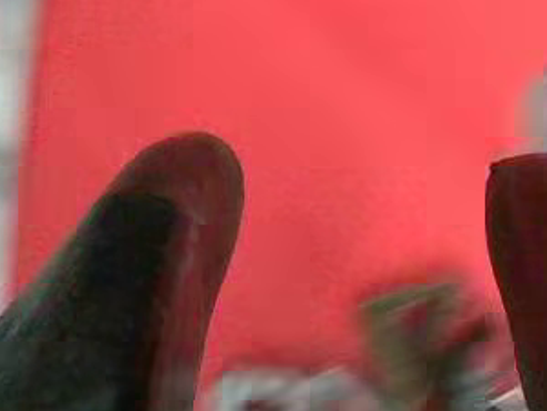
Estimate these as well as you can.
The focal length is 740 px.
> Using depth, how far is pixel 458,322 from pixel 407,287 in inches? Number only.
0.5
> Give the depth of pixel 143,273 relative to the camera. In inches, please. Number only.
2.6
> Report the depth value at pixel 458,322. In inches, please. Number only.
5.8
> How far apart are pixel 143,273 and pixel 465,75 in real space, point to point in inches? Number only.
4.3
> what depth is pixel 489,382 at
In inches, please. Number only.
5.7
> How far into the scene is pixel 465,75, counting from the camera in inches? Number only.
6.1
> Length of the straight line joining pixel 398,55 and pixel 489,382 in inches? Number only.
2.8
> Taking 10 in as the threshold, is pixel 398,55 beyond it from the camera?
no
